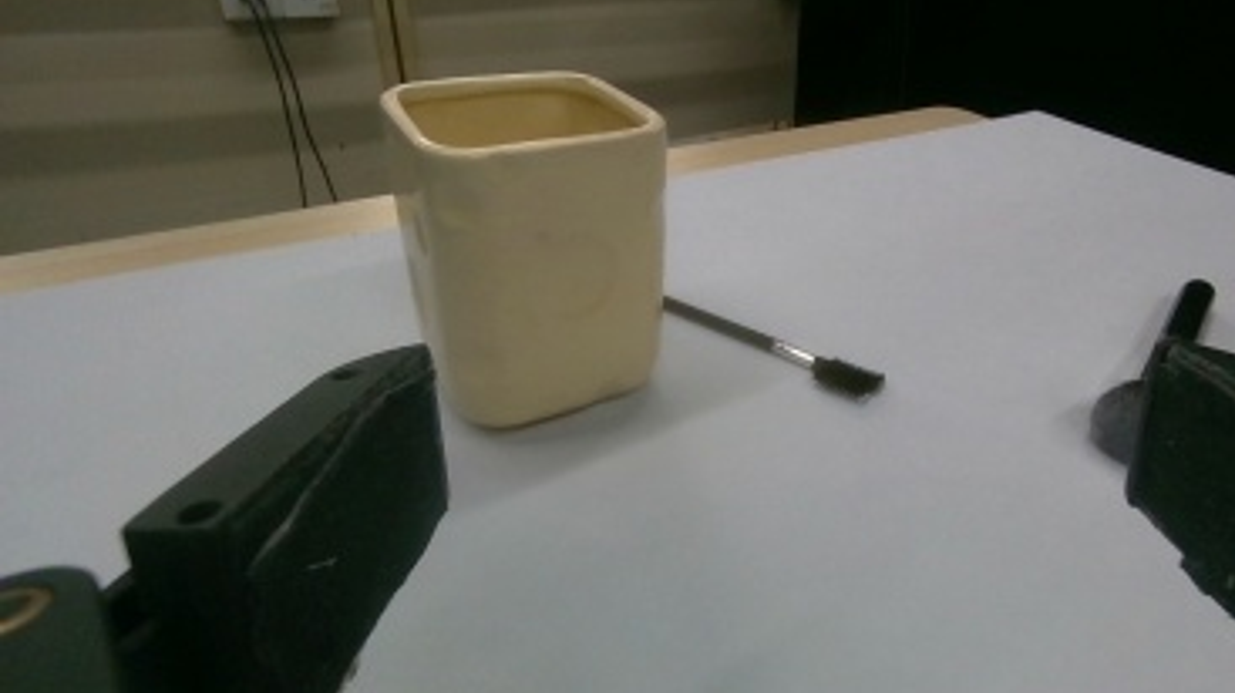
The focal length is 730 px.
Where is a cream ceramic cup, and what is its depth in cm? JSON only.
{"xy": [523, 149], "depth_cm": 21.4}
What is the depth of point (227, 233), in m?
0.434
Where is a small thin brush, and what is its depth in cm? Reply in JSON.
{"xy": [839, 375], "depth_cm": 30.6}
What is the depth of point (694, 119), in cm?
180.7
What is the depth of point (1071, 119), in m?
1.186
